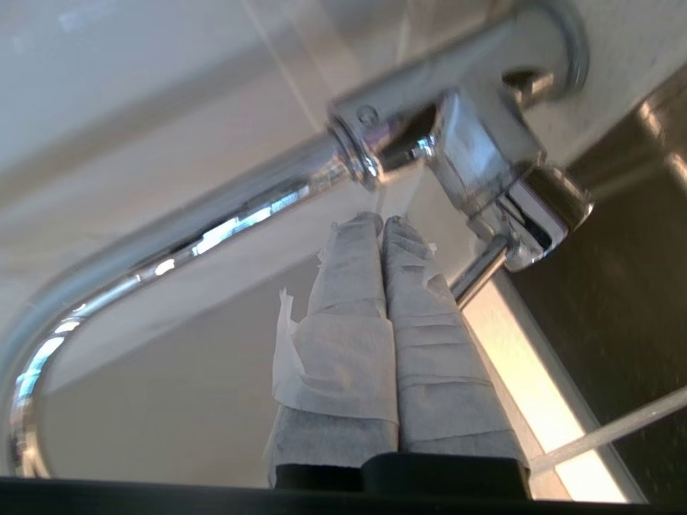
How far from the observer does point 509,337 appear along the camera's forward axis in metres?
0.488

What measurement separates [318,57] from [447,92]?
0.077 m

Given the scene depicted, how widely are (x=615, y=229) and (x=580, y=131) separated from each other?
277mm

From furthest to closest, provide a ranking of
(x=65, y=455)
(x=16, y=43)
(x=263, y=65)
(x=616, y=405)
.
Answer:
1. (x=65, y=455)
2. (x=616, y=405)
3. (x=263, y=65)
4. (x=16, y=43)

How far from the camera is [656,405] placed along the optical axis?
424mm

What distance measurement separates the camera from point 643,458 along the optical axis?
41.5 centimetres

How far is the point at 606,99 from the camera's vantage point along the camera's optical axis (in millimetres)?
199

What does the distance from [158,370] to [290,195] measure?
0.477 m

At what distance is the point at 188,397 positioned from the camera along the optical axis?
579mm

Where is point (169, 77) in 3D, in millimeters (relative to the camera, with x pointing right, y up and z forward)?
(-76, 78, 199)

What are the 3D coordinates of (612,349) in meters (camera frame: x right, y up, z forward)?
(0.252, -0.086, 0.437)

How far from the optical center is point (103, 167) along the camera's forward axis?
22.9cm

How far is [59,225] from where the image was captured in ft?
0.829

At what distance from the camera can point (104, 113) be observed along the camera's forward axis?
0.199m

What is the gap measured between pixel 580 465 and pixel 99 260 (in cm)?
47.5

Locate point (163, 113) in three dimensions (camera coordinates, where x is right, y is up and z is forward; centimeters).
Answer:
(-8.5, 6.8, 21.6)

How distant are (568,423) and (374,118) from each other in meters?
0.391

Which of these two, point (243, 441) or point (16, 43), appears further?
point (243, 441)

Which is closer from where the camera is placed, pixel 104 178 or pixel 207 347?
pixel 104 178

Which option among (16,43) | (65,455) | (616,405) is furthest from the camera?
(65,455)

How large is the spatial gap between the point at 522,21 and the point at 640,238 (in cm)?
34.2

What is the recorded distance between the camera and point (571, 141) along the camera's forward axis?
0.762ft

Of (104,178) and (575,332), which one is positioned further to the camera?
(575,332)
